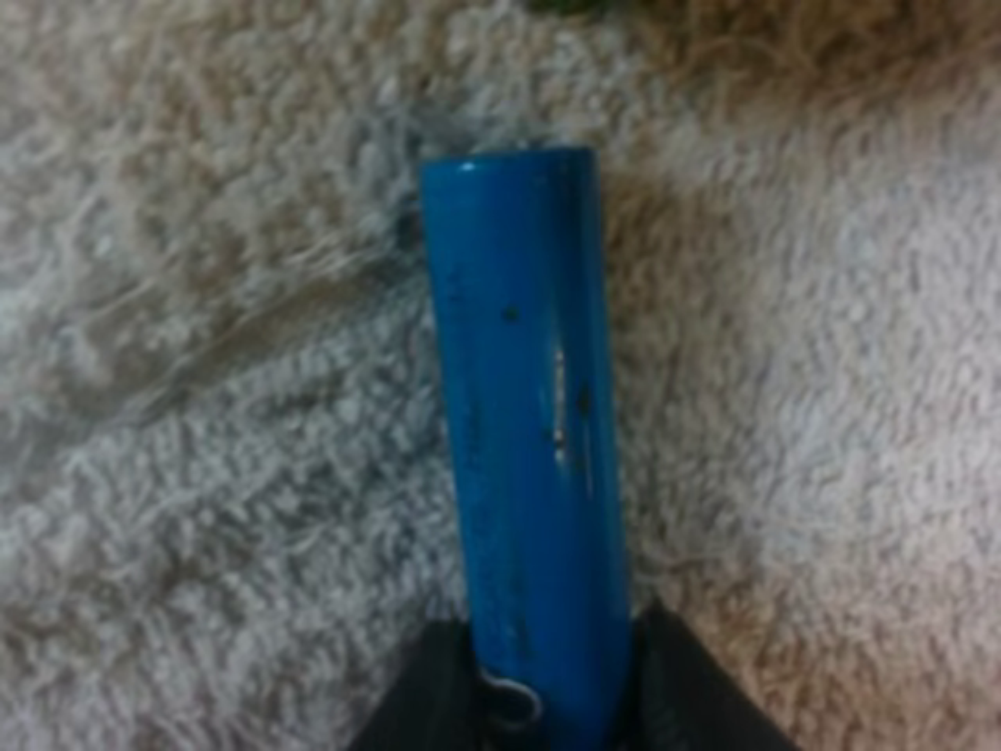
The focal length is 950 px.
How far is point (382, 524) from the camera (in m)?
0.107
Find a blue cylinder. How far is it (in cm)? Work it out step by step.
Position in the image: (512, 218)
Edges: (453, 459), (613, 446)
Span in the image = √((613 - 453)² + (459 - 446)²) = 161 px
Real span ≈ 1.3 cm
Distance = focal length × real span / span in the image = 950 × 1.3 / 161 = 7.7 cm
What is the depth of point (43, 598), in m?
0.107
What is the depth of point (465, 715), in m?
0.076
